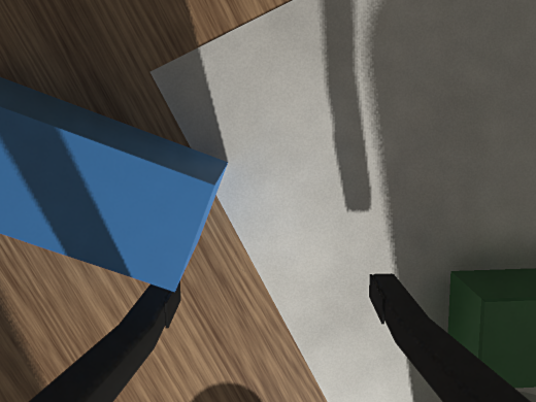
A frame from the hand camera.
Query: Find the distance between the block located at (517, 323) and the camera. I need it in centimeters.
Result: 15
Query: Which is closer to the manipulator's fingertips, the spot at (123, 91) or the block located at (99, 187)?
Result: block located at (99, 187)
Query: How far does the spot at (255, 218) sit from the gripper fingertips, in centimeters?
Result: 3
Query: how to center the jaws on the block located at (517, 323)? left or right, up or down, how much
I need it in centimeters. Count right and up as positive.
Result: (+9, -1)
